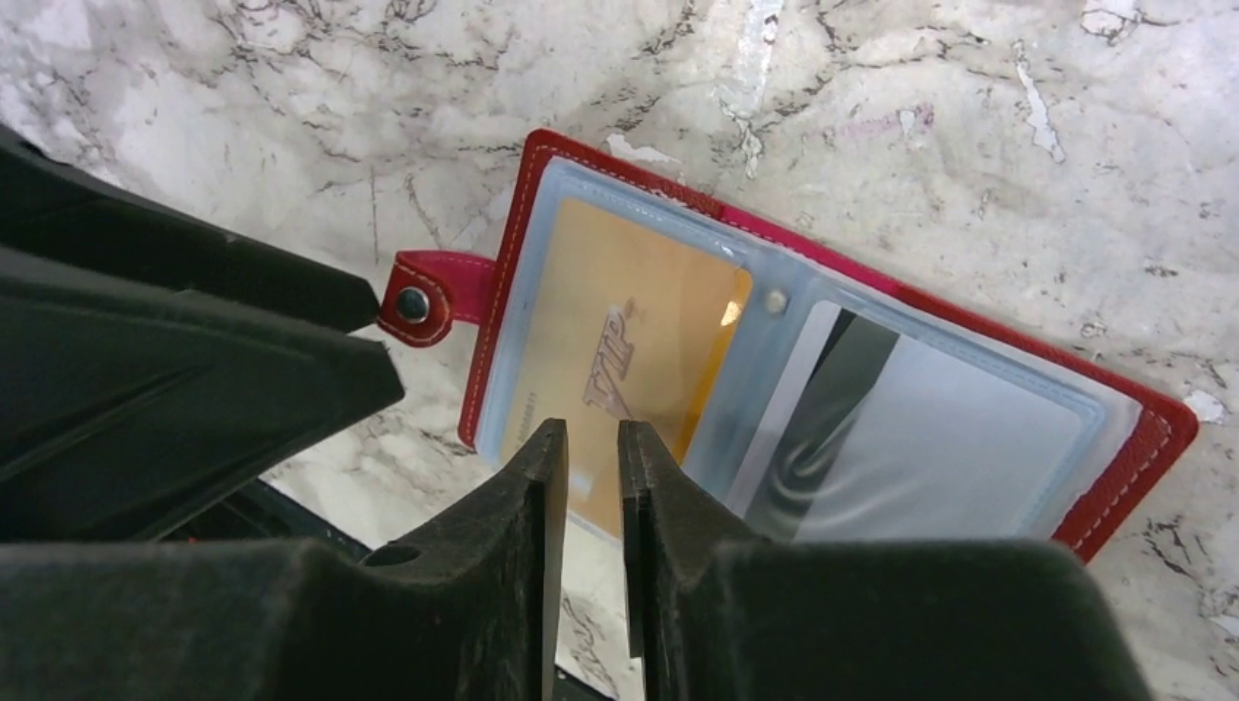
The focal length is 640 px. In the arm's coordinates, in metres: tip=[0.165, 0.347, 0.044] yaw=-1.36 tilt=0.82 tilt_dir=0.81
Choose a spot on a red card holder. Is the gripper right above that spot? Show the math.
Red card holder: at (462, 281)
Going straight down, the gripper lands at: (637, 409)
Offset right in the picture ~ -0.054 m
Offset up in the picture ~ 0.031 m
Picture right, in the arm's axes = (cos(yaw), sin(yaw)) = (cos(-1.36), sin(-1.36)) = (0.209, -0.978)
Picture up, in the arm's axes = (-sin(yaw), cos(yaw)) = (0.978, 0.209)
Move = offset right * picture right + offset up * picture up = -0.054 * (0.209, -0.978) + 0.031 * (0.978, 0.209) = (0.019, 0.059) m
Goal = tip + move = (0.165, 0.347) + (0.019, 0.059) = (0.184, 0.406) m
Distance to move = sqrt(0.019**2 + 0.059**2) = 0.062 m
Lined up (within 0.02 m)? 0.062 >= 0.02, so no
